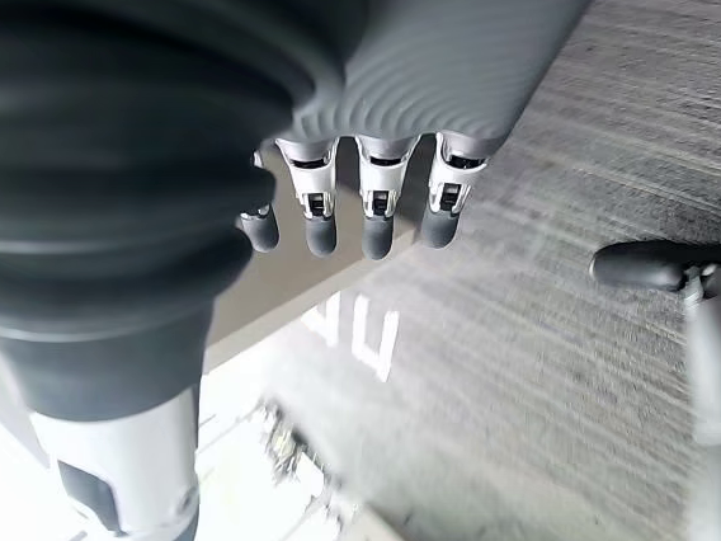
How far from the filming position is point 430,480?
139.4cm

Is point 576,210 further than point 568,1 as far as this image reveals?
Yes

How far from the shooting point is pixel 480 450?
1097 millimetres

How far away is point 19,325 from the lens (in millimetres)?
48

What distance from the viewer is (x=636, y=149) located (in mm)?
562

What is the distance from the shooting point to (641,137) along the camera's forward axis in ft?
1.816

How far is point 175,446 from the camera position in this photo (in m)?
0.069

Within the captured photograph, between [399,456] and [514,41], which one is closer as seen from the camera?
[514,41]

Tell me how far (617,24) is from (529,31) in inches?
22.99

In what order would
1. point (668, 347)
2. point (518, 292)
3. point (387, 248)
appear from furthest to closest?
point (518, 292) > point (668, 347) > point (387, 248)

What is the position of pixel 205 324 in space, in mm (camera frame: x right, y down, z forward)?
(-27, 9, 68)

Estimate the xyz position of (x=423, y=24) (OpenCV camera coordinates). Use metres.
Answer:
(0.011, -0.042, 0.073)

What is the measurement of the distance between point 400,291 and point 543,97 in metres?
0.549

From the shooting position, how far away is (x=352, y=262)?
716mm

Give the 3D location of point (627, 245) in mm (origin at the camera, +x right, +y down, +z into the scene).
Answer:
(370, -33, 578)

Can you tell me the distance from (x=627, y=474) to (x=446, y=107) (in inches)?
38.02

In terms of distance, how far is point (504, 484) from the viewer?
1.090m

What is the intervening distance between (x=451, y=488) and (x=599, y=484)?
57.1cm

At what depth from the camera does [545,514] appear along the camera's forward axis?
40.17 inches

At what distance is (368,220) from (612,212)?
22.50 inches

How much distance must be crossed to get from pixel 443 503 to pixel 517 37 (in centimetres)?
160.8

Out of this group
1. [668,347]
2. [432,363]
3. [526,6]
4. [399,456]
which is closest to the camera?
[526,6]

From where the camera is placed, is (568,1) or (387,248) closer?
(568,1)
